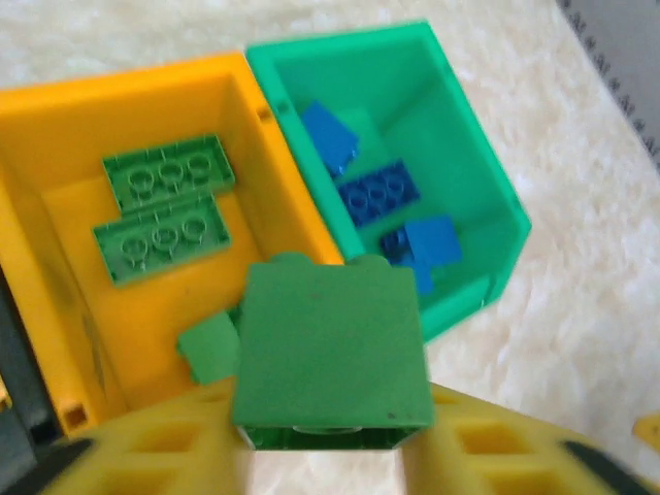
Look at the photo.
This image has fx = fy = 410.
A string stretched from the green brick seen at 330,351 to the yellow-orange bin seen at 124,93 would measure 16 cm.
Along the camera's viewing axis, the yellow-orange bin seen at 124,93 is 17 cm out.
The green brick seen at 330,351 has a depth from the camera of 7 cm.
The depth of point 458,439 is 7 cm.
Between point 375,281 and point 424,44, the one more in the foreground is point 375,281.
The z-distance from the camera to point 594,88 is 42 cm.
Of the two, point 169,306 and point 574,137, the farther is point 574,137.
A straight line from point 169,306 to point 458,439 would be 19 cm long.
